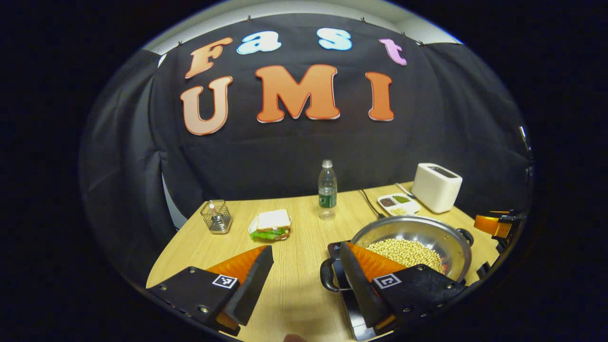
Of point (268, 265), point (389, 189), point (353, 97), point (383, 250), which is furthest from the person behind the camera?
point (389, 189)

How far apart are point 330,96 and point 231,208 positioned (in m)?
0.69

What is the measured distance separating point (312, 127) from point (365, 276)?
622 mm

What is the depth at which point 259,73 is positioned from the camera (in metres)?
0.50

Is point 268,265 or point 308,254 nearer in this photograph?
point 268,265

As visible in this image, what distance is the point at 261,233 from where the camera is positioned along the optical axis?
15.63 inches

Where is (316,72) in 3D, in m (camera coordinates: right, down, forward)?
(0.054, -0.489, 0.511)

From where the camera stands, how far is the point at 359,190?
0.67 meters

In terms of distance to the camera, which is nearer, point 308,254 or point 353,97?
point 308,254

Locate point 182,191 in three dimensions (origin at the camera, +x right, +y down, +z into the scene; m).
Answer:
(-0.712, 0.123, 0.664)

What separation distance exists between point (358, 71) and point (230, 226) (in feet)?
2.95

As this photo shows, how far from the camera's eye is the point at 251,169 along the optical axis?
2.244 feet

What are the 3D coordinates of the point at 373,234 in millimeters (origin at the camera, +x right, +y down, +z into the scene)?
(157, 159, 290)

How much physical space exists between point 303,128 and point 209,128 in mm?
459

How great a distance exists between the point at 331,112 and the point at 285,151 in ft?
0.91

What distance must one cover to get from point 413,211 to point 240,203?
27.59 inches

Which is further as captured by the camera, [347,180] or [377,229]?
[347,180]

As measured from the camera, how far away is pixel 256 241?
15.70 inches

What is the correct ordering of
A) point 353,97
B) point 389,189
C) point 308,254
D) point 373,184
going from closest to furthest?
point 308,254 → point 353,97 → point 389,189 → point 373,184

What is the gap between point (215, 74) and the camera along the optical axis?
0.48m

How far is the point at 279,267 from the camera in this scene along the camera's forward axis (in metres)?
0.30

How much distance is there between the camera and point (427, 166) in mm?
465

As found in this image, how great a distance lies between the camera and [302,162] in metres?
0.68
